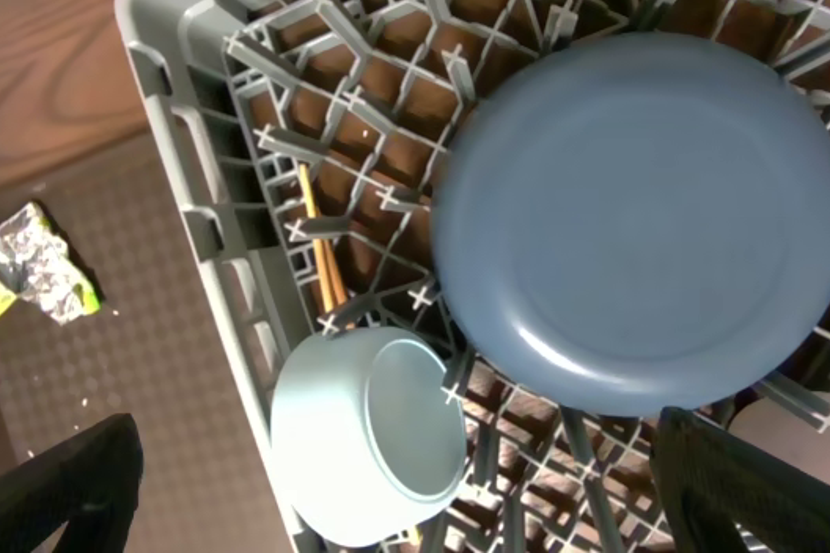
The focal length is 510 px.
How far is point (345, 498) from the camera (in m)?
0.23
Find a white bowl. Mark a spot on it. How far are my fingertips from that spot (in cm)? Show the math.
Where the fingertips would meet: pixel (392, 454), depth ~ 9.5 cm
White bowl: pixel (368, 424), depth ~ 23.1 cm
Ahead = object depth - fingertip depth = 23.1 - 9.5 = 13.6 cm
Right of the fingertips ~ -1.1 cm
Down from the fingertips ~ 3.7 cm
Total distance = sqrt(ahead**2 + right**2 + down**2) = sqrt(13.6**2 + (-1.1)**2 + 3.7**2) = 14.1 cm
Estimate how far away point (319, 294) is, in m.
0.36
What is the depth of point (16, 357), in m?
0.43
